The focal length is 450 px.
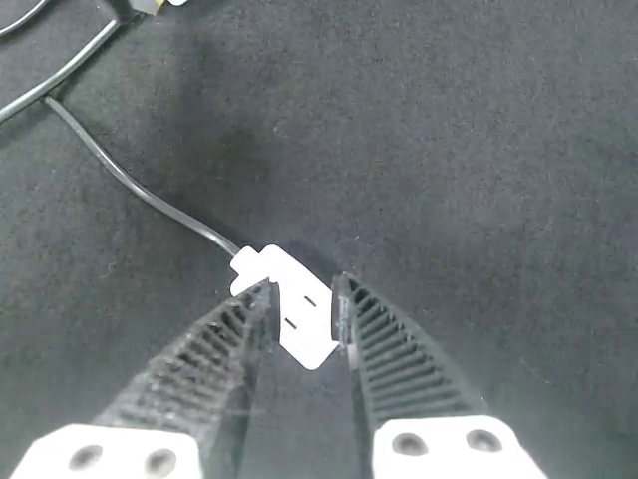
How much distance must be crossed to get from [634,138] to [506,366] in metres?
0.122

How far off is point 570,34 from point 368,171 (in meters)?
0.120

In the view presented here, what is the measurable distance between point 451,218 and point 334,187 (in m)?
0.055

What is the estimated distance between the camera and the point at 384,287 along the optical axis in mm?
202

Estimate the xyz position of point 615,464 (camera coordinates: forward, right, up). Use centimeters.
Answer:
(19.0, 12.8, -9.8)

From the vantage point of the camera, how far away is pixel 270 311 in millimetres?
124

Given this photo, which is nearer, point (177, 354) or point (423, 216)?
point (177, 354)

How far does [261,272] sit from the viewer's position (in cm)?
18.8

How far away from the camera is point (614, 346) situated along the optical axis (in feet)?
0.647

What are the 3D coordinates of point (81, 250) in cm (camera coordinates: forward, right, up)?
(20.6, -10.5, -0.8)

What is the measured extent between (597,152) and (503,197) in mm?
49

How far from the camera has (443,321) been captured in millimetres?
199

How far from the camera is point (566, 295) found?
20.1 centimetres

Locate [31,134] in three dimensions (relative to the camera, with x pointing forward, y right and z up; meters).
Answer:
(0.214, -0.133, 0.047)

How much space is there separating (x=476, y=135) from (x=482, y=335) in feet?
0.300

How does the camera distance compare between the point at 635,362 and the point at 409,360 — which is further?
the point at 635,362

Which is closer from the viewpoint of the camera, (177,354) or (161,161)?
(177,354)

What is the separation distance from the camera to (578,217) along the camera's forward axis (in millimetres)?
206

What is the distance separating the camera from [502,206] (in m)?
0.207

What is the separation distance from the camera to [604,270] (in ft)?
0.663

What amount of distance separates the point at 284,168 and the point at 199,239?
5.1 cm
